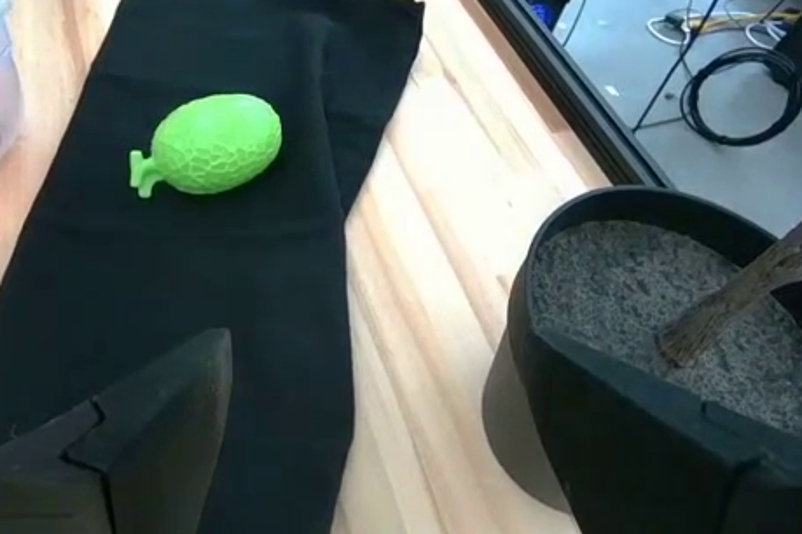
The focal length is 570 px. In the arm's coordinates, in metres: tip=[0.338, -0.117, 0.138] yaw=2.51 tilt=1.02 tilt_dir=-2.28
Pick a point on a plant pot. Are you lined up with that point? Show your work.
Plant pot: at (687, 355)
Spot straight below the gripper: (319, 520)
Error right in the image ≈ 0.114 m
Error up in the image ≈ 0.035 m
Image right, in the arm's axes = (cos(yaw), sin(yaw)) = (cos(2.51), sin(2.51)) = (-0.807, 0.590)
Image up, in the arm's axes = (-sin(yaw), cos(yaw)) = (-0.590, -0.807)
Move = error right · image right + error up · image up = 0.114 · (-0.807, 0.590) + 0.035 · (-0.590, -0.807) = (-0.113, 0.039) m
Goal = tip + move = (0.338, -0.117) + (-0.113, 0.039) = (0.225, -0.078) m
Length of the move = √((-0.113)² + 0.039²) = 0.120 m
Lined up (within 0.02 m)? 0.120 ≥ 0.02, so no
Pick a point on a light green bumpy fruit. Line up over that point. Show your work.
Light green bumpy fruit: at (212, 145)
Spot straight below the gripper: (319, 520)
Error right in the image ≈ -0.060 m
Error up in the image ≈ 0.165 m
Image right, in the arm's axes = (cos(yaw), sin(yaw)) = (cos(2.51), sin(2.51)) = (-0.807, 0.590)
Image up, in the arm's axes = (-sin(yaw), cos(yaw)) = (-0.590, -0.807)
Move = error right · image right + error up · image up = -0.060 · (-0.807, 0.590) + 0.165 · (-0.590, -0.807) = (-0.049, -0.169) m
Goal = tip + move = (0.338, -0.117) + (-0.049, -0.169) = (0.289, -0.286) m
Length of the move = √((-0.049)² + (-0.169)²) = 0.176 m
Already lined up (within 0.02 m)? 0.176 ≥ 0.02, so no
